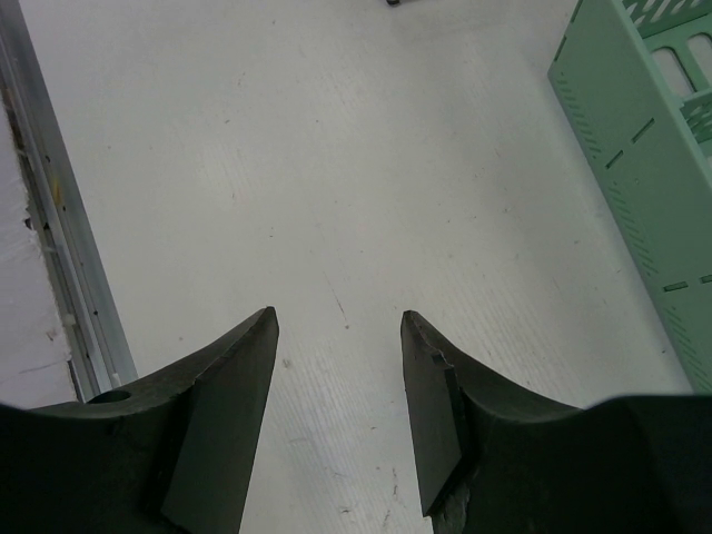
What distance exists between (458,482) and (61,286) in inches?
14.28

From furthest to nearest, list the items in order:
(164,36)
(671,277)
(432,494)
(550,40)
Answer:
(164,36) → (550,40) → (671,277) → (432,494)

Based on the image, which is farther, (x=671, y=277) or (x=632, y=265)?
(x=632, y=265)

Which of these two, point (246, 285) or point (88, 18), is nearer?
point (246, 285)

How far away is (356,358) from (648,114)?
0.691 feet

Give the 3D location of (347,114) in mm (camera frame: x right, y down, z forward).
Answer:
(-6, -117, 319)

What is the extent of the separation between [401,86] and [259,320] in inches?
9.62

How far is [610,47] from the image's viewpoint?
222 mm

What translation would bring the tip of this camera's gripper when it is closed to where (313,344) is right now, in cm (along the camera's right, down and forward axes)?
(-2.3, 3.1, 14.6)

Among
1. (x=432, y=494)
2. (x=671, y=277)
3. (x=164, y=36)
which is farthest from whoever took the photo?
(x=164, y=36)

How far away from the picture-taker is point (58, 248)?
0.349 m

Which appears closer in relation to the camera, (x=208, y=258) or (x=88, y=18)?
(x=208, y=258)

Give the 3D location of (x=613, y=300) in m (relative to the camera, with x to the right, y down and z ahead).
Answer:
(0.159, 0.017, 0.268)

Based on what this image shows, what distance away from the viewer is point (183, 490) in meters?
0.070

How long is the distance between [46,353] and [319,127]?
266 mm

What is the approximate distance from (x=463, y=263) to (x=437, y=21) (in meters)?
0.183

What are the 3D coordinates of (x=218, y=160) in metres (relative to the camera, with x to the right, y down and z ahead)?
(-0.105, -0.086, 0.331)

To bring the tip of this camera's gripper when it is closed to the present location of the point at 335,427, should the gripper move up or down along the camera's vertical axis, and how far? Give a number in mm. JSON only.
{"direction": "down", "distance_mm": 84}

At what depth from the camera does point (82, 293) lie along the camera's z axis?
1.114 ft

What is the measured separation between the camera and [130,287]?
0.325 metres

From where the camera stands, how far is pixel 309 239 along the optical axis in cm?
30.8

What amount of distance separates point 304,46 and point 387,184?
0.133 meters

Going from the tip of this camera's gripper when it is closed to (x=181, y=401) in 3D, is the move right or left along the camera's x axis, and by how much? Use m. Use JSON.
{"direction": "left", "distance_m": 0.023}

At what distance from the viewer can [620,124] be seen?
23.5 centimetres

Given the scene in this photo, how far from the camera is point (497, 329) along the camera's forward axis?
0.277 m

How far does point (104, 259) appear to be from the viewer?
334 millimetres

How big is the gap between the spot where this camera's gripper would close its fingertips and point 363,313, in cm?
14.4
